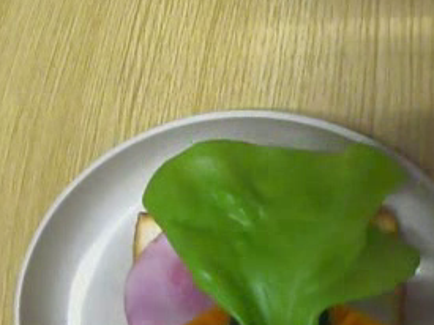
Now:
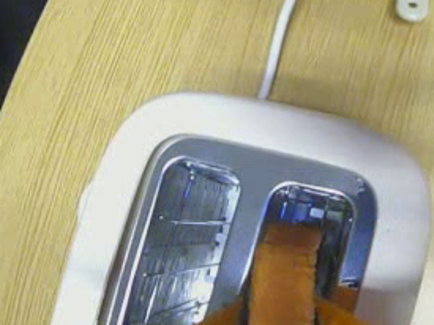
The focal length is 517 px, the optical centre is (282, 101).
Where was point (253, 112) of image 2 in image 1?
out of view
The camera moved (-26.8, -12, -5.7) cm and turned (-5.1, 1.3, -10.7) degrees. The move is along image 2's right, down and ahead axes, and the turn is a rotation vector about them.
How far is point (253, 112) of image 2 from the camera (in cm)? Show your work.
In image 1: out of view, so can't triangulate
Depth ≈ 18.6 cm
